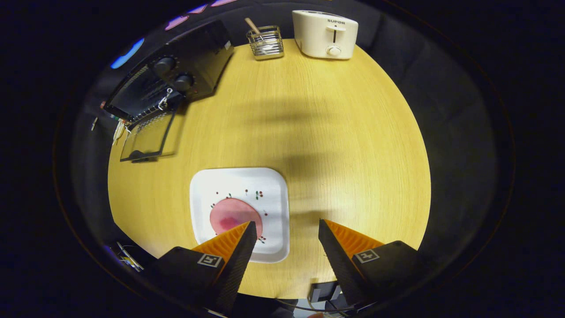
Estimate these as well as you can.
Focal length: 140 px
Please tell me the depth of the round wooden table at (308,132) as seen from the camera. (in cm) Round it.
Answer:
20 centimetres.
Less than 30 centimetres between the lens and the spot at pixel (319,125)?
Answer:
Yes.
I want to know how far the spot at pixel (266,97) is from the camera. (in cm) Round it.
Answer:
22 centimetres.
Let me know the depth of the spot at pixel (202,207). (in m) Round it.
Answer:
0.20 metres.
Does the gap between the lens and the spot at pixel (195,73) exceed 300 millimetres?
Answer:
No.
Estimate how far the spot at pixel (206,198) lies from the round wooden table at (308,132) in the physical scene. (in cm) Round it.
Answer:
19 centimetres.
